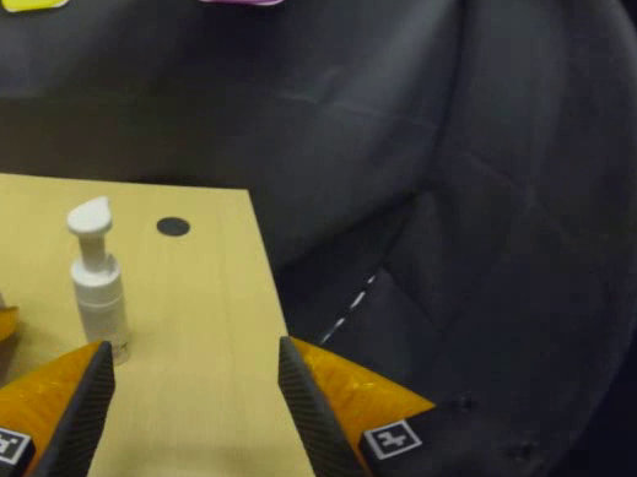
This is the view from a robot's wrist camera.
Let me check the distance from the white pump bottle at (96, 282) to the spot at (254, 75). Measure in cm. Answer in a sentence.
They're about 52.1 cm apart.

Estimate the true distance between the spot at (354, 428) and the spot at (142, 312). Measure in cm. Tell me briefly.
approx 45.0 cm

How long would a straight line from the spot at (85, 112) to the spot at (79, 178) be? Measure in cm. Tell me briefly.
Roughly 16.4 cm.

